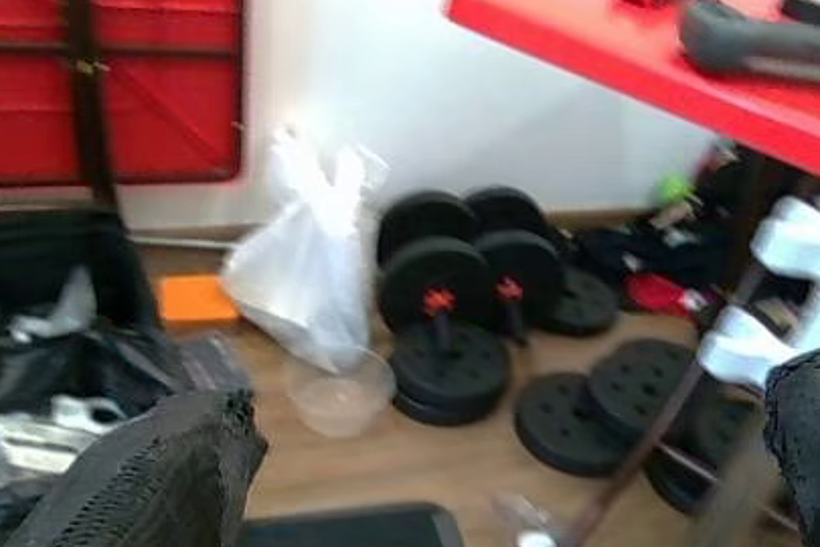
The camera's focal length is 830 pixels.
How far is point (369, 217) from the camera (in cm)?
139.3
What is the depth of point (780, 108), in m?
0.555
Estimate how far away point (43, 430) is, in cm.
100.3
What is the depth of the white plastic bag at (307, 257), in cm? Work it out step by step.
Actual size ~ 28.7 cm
Edges: (285, 348), (328, 177)
Size in pixels = sqrt((328 - 285)**2 + (348 - 177)**2) = 176 px
Depth = focal length * actual size / size in pixels = 830 * 28.7 / 176 = 135.3 cm
